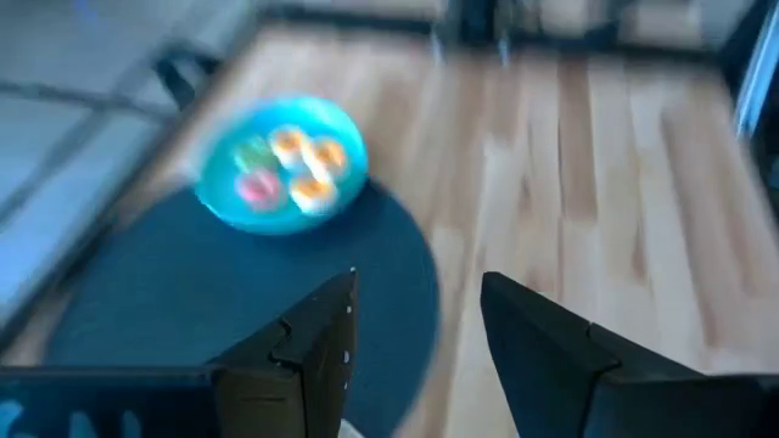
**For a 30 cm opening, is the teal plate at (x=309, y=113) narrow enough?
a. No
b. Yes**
b

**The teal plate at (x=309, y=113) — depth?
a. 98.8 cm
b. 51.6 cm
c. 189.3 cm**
b

